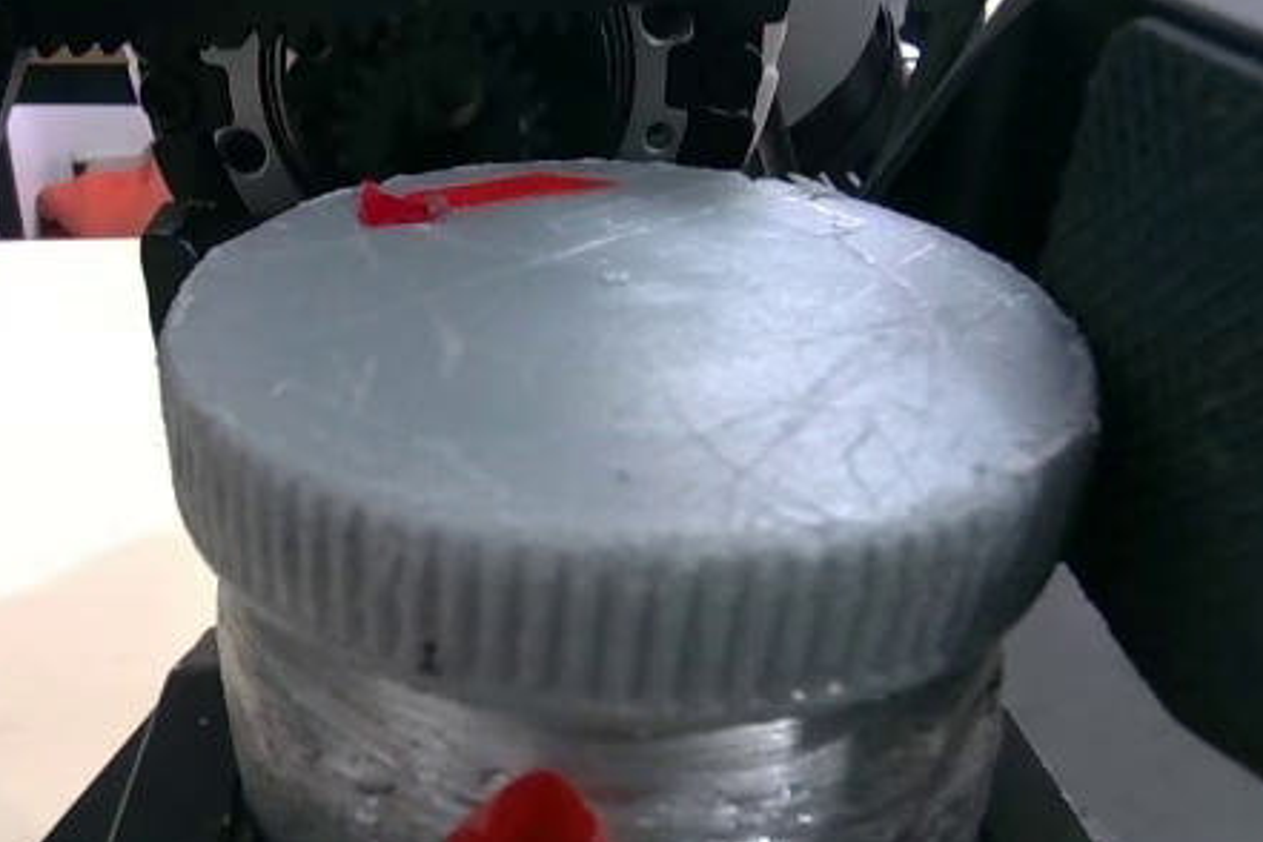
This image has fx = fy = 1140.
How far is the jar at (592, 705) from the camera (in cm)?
6.1
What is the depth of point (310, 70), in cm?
9.8
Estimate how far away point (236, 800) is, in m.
0.066
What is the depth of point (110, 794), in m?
0.068
